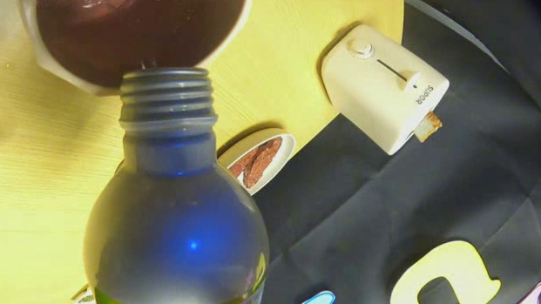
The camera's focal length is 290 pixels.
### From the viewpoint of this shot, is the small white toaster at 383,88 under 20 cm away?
no

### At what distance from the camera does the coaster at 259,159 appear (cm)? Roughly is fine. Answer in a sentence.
From the lens, the coaster at 259,159 is about 53 cm away.

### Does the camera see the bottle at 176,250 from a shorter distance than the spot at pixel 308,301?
yes

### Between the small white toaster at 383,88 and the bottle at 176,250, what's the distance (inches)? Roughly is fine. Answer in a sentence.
The 3D distance between the small white toaster at 383,88 and the bottle at 176,250 comes to 16 in.

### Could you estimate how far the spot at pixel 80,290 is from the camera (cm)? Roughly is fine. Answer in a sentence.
The range from the camera to the spot at pixel 80,290 is 44 cm.

